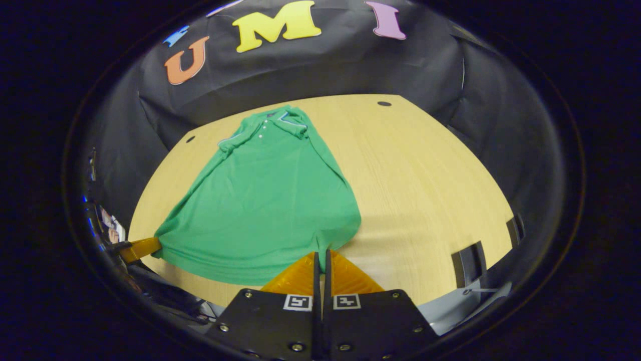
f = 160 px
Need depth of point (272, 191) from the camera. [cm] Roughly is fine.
28cm.
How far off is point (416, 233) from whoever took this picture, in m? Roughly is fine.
Roughly 0.20m.
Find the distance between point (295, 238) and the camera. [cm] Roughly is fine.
The depth is 21cm.
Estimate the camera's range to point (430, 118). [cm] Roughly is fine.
About 42cm.
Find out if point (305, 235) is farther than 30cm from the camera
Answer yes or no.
no
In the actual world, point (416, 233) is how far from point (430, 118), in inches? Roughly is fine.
Close to 19in.
